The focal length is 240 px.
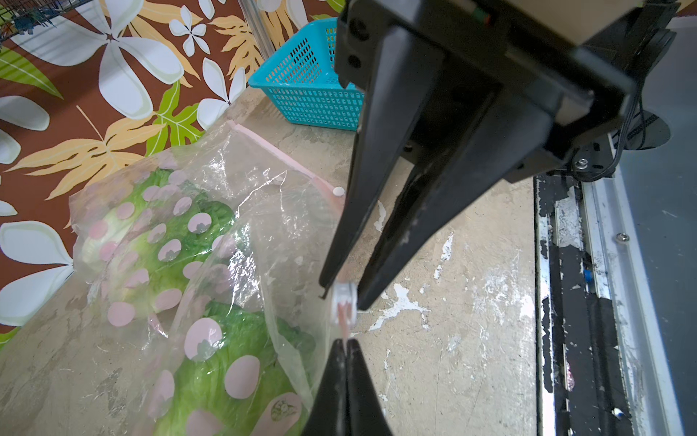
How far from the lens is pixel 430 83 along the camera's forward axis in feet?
0.243

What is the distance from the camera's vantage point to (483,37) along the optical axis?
0.073m

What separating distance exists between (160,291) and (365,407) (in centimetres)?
29.9

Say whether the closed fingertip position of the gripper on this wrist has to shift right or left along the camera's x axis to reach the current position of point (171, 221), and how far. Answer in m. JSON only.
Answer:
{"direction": "left", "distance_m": 0.216}

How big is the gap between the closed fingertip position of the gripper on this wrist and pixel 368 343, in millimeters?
192

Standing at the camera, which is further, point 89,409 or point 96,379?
point 96,379

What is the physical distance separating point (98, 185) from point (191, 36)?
413 millimetres

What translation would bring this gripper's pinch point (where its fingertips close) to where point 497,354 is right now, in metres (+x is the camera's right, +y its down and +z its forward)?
(0.146, 0.076, 0.141)

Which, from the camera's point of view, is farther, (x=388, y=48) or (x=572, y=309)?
(x=572, y=309)

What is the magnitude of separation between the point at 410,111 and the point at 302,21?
81.5cm

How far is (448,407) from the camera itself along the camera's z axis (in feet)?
0.734

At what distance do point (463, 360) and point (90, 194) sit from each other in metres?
0.590

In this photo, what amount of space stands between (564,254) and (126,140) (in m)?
0.779

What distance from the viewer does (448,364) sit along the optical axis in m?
0.241

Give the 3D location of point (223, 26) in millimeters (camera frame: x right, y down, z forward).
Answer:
(-340, -485, 669)

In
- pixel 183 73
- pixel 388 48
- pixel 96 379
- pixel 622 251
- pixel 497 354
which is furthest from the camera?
pixel 183 73

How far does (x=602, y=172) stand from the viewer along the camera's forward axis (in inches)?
11.73

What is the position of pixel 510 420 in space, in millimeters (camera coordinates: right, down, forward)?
(141, 165, 210)

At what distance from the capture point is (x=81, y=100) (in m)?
0.450

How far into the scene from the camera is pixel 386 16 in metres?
0.073

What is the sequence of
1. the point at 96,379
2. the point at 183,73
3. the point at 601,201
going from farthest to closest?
the point at 183,73 → the point at 96,379 → the point at 601,201

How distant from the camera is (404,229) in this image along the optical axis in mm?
80

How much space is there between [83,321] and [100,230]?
0.474ft

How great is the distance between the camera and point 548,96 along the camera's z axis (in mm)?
74

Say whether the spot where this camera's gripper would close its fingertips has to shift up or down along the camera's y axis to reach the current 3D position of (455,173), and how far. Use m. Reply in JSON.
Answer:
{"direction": "up", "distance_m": 0.063}

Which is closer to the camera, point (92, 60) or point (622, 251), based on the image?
point (622, 251)

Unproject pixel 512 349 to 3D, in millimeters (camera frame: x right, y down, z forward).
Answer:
(161, 122, 236)
